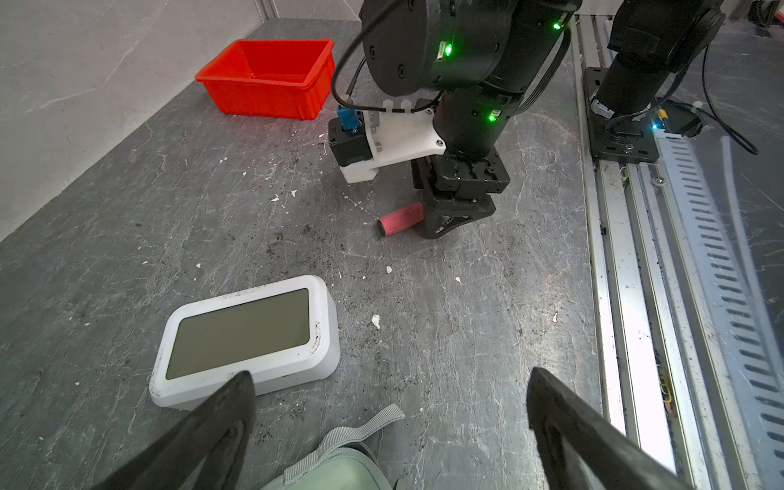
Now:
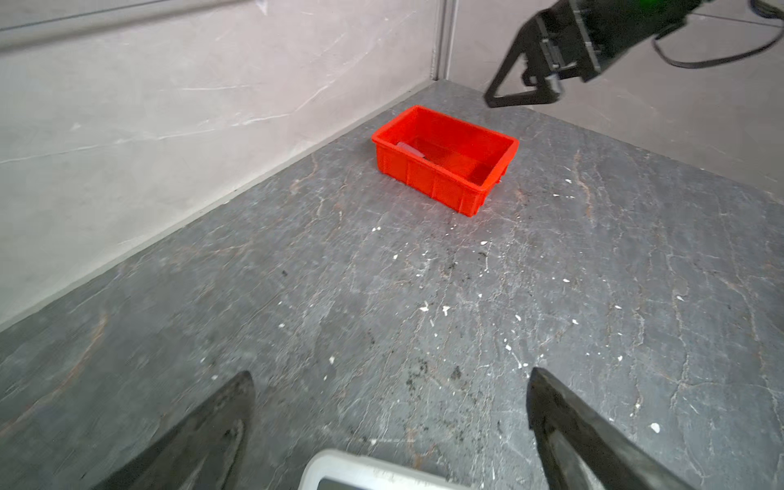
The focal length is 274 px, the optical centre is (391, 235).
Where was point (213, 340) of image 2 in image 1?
[77, 301]
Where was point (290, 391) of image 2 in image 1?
[165, 300]
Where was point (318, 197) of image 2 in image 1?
[160, 155]
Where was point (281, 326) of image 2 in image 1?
[144, 263]
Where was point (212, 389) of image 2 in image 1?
[87, 333]
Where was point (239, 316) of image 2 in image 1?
[100, 273]
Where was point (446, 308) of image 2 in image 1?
[294, 191]
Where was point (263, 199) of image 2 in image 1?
[101, 177]
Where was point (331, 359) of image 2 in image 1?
[198, 265]
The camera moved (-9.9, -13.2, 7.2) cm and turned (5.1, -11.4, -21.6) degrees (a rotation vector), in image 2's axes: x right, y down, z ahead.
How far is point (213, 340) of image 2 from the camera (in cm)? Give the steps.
In image 1: (77, 301)
Lens distortion: small
Without the rotation = (77, 301) rotated by (-5.1, 11.4, 21.6) degrees = (173, 221)
Parallax in y = 221 - 340 = -119 px
Pixels from centre = 221 - 235 = -14 px
Depth = (focal length * move down - pixels from centre * move ahead) / parallax = (274 * (-13.2) - (-14) * 7.2) / (-119) = (-3616.8 - (-100.8)) / (-119) = -3516 / (-119) = 29.5 cm
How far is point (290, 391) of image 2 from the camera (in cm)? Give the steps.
In image 1: (165, 300)
Lens distortion: small, but non-square pixels can throw off triangulation
Depth ~ 26.8 cm
